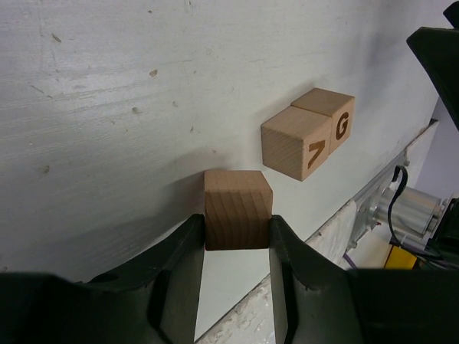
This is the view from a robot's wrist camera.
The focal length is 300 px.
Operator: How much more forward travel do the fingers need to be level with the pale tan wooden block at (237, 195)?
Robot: 0.3 inches.
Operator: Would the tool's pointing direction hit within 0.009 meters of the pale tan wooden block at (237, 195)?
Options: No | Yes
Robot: No
